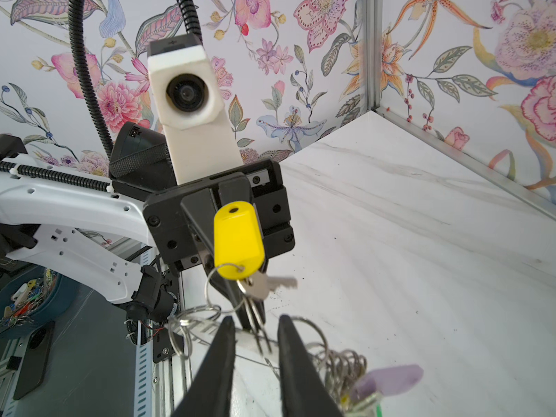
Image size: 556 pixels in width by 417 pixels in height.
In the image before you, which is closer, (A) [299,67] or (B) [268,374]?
(B) [268,374]

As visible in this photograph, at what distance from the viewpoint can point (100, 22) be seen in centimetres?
41.3

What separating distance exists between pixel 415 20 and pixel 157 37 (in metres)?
0.576

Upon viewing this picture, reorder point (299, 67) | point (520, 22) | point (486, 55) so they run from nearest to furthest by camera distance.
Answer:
1. point (520, 22)
2. point (486, 55)
3. point (299, 67)

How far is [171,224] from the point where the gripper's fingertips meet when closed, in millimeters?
83

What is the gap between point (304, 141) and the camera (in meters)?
0.804

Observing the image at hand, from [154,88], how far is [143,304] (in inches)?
17.08

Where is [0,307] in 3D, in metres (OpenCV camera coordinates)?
(-0.823, 0.275, 0.618)

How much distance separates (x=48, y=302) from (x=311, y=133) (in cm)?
89.9

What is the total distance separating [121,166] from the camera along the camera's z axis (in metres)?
0.195

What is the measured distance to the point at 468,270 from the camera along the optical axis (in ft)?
1.451

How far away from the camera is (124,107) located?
521 mm

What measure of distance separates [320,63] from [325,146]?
0.218m

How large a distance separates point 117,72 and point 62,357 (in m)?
0.666

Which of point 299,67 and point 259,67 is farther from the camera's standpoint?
point 299,67

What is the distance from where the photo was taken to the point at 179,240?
0.491ft

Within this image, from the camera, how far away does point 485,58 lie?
459 mm

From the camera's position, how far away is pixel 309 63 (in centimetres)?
64.0

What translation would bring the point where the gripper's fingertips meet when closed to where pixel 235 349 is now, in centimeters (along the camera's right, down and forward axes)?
(-0.5, 0.3, -0.9)

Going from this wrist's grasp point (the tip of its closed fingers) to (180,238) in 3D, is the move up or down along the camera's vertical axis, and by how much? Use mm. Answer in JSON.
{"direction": "up", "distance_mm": 27}

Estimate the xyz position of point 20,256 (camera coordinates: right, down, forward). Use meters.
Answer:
(-0.329, 0.058, 0.267)

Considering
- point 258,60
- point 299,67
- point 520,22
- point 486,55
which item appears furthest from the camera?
point 299,67

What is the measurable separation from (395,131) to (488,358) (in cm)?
50.3

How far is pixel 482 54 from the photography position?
460 millimetres

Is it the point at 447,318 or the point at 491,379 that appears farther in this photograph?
the point at 447,318

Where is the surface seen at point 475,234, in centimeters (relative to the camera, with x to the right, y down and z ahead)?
(35.8, 4.3, 47.2)

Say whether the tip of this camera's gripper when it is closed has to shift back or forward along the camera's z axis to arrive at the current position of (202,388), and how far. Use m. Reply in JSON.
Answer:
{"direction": "back", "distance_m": 0.035}
